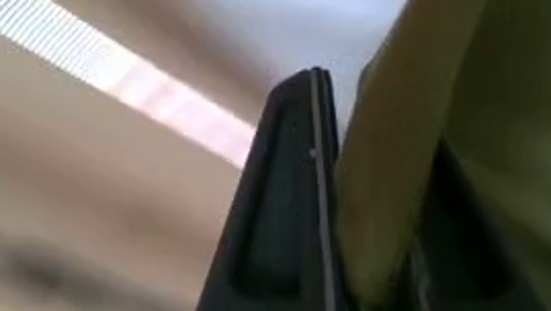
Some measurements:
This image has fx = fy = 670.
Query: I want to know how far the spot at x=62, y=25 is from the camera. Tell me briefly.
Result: The estimated depth of the spot at x=62, y=25 from the camera is 64.3 cm.
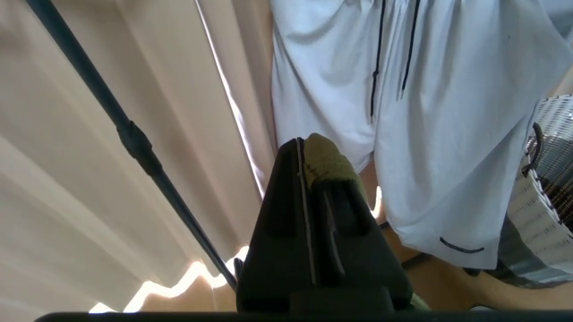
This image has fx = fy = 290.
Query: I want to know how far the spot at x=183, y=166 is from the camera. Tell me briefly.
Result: The estimated depth of the spot at x=183, y=166 from the camera is 76.4 cm.
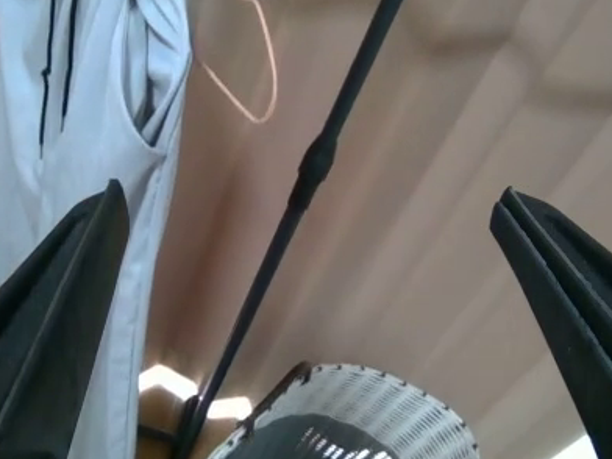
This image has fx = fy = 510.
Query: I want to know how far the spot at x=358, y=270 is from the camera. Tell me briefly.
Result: The estimated depth of the spot at x=358, y=270 from the camera is 99.2 cm.
